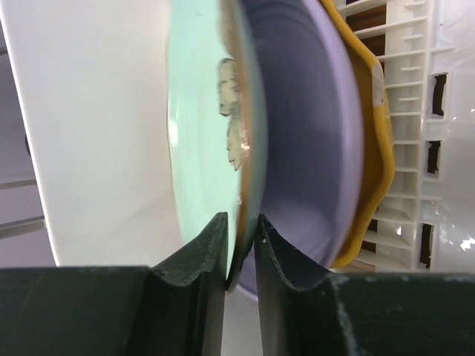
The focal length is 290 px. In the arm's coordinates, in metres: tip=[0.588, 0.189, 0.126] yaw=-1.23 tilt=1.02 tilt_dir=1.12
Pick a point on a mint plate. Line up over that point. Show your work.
Mint plate: at (200, 134)
Going straight down, the gripper lands at: (286, 204)
Offset right in the picture ≈ -0.084 m
Offset up in the picture ≈ 0.037 m
Picture right, in the arm's axes = (cos(yaw), sin(yaw)) = (cos(-1.23), sin(-1.23)) = (0.334, -0.942)
Picture up, in the arm's axes = (-sin(yaw), cos(yaw)) = (0.942, 0.334)
Move = offset right × picture right + offset up × picture up = -0.084 × (0.334, -0.942) + 0.037 × (0.942, 0.334) = (0.007, 0.091) m
Goal = tip + move = (0.588, 0.189) + (0.007, 0.091) = (0.595, 0.280) m
Length of the move = √(0.007² + 0.091²) = 0.091 m
Lined up before moving (within 0.02 m)? 0.091 ≥ 0.02, so no
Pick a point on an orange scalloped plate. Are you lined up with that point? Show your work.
Orange scalloped plate: at (367, 111)
Going straight down, the gripper lands at: (286, 204)
Offset right in the picture ≈ 0.039 m
Offset up in the picture ≈ 0.053 m
Picture right, in the arm's axes = (cos(yaw), sin(yaw)) = (cos(-1.23), sin(-1.23)) = (0.334, -0.942)
Picture up, in the arm's axes = (-sin(yaw), cos(yaw)) = (0.942, 0.334)
Move = offset right × picture right + offset up × picture up = 0.039 × (0.334, -0.942) + 0.053 × (0.942, 0.334) = (0.063, -0.019) m
Goal = tip + move = (0.588, 0.189) + (0.063, -0.019) = (0.651, 0.170) m
Length of the move = √(0.063² + (-0.019)²) = 0.066 m
Lined up (within 0.02 m)? 0.066 ≥ 0.02, so no
